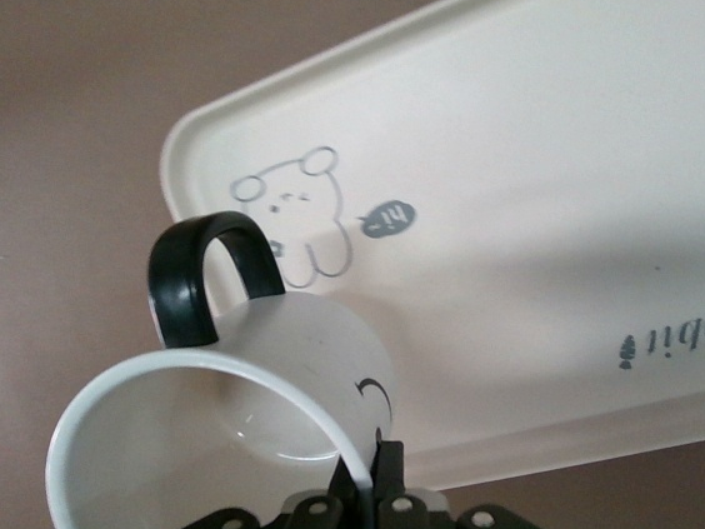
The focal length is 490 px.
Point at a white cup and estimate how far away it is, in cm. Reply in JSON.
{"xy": [201, 425], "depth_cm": 19.2}
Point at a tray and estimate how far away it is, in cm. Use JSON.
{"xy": [540, 178], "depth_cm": 21.8}
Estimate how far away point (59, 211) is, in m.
0.272
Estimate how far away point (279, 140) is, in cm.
23.8
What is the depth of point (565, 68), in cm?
20.7
